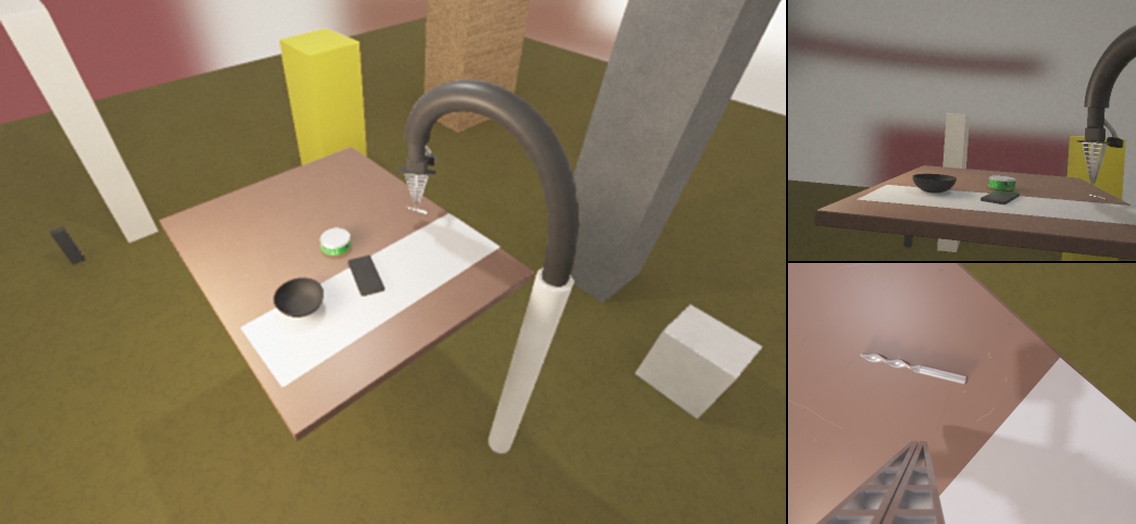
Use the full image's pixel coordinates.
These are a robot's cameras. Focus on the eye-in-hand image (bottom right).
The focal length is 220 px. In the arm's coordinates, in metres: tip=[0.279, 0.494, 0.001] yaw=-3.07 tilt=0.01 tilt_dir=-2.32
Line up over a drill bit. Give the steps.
Drill bit: pixel (917, 368)
Where the gripper would land: (929, 419)
Error right in the image ≈ -0.006 m
Error up in the image ≈ 0.040 m
Image right, in the arm's axes = (cos(yaw), sin(yaw)) = (cos(-3.07), sin(-3.07)) = (-0.997, -0.072)
Image up, in the arm's axes = (-sin(yaw), cos(yaw)) = (0.072, -0.997)
Move = error right * image right + error up * image up = -0.006 * (-0.997, -0.072) + 0.040 * (0.072, -0.997) = (0.009, -0.039) m
Goal = tip + move = (0.279, 0.494) + (0.009, -0.039) = (0.288, 0.455) m
Distance to move = sqrt(0.009^2 + (-0.039)^2) = 0.040 m
Lined up to begin with (within 0.02 m)? 0.040 >= 0.02, so no
